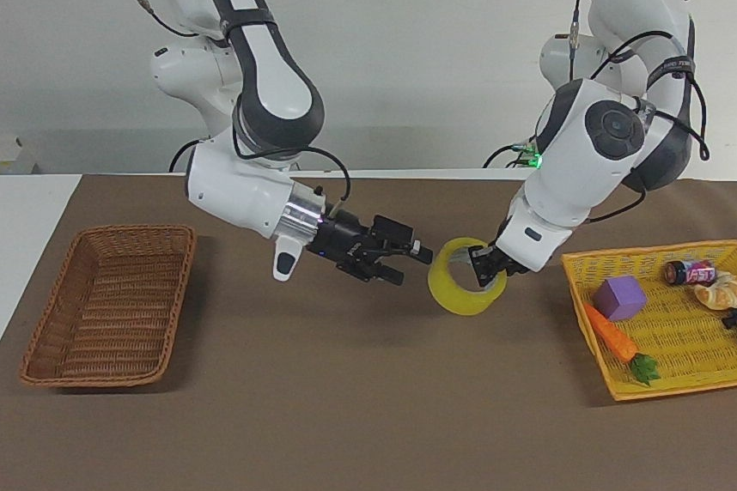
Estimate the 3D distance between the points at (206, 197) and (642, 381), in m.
0.765
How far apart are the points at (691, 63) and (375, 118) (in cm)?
131.2
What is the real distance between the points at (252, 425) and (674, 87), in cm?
80.0
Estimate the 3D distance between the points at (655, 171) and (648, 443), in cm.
49.2
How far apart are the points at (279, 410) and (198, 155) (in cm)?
45.7
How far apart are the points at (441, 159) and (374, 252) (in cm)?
136.5
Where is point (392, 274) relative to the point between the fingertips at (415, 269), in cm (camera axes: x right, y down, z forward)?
-3.5, 0.6, 3.1
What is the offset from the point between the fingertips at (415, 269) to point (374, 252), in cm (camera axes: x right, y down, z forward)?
-5.9, -2.3, -5.4
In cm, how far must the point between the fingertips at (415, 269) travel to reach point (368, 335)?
24.7
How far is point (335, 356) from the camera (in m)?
0.969
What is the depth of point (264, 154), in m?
0.671
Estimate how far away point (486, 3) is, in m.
1.539
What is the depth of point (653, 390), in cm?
89.0
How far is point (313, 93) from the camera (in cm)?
63.9
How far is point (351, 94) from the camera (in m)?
1.769
